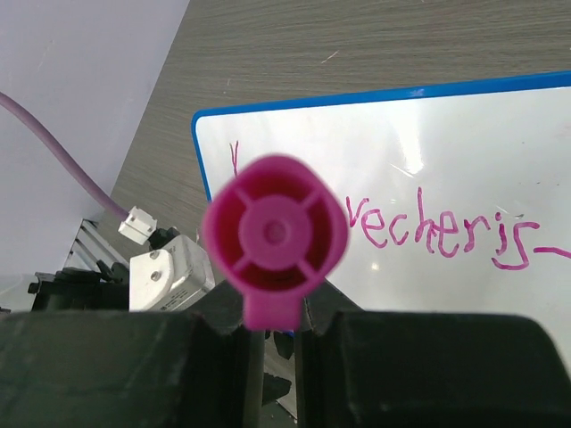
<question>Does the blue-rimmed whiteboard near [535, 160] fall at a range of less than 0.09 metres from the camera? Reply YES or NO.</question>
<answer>NO</answer>
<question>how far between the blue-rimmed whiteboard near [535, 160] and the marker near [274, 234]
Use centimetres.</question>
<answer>15</answer>
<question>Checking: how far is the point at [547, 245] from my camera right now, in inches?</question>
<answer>6</answer>
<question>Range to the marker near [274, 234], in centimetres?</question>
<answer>6</answer>
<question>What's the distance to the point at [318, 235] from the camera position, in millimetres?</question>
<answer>64</answer>
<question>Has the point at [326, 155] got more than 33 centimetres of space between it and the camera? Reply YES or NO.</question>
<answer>NO</answer>
